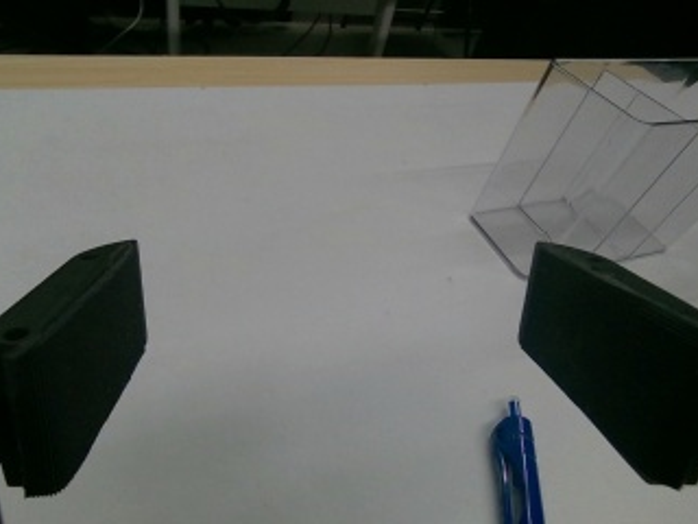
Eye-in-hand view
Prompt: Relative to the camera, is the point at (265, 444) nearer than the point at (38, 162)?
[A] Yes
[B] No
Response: A

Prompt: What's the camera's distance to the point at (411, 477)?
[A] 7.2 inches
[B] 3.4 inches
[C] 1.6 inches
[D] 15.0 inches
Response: A

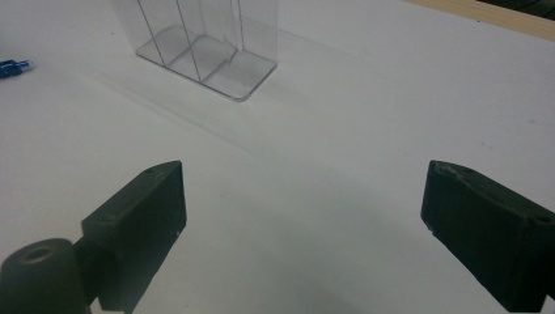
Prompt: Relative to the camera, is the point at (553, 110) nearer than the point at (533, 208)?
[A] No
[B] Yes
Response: A

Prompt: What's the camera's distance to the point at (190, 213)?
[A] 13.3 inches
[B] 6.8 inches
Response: B

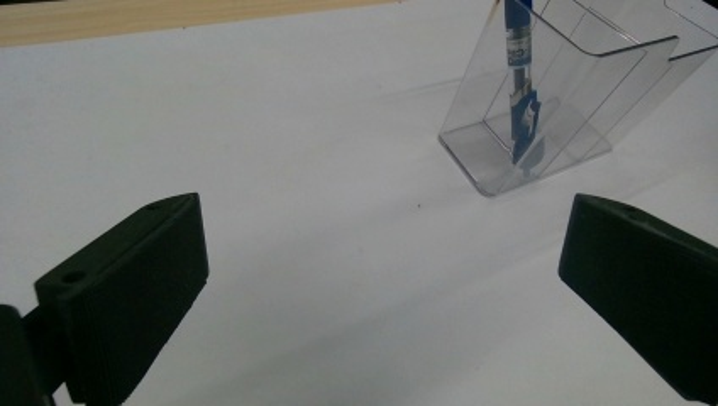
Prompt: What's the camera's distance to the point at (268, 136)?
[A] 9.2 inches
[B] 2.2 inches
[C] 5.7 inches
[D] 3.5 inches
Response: A

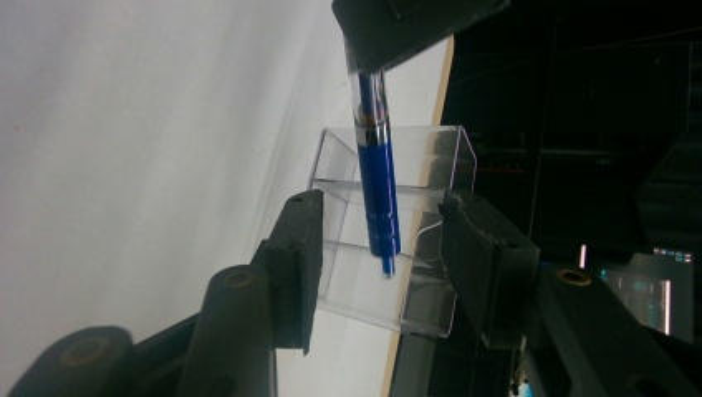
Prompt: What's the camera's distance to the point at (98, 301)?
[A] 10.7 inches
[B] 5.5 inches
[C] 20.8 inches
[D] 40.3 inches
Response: B

